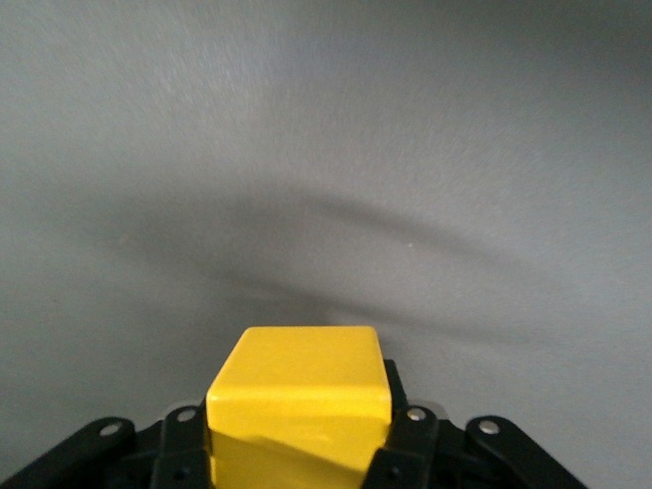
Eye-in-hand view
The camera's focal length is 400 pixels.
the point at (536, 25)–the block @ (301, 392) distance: 175 mm
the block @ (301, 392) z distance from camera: 111 mm
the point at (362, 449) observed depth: 111 mm
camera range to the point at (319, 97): 177 mm
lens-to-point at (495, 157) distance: 176 mm
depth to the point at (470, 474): 100 mm
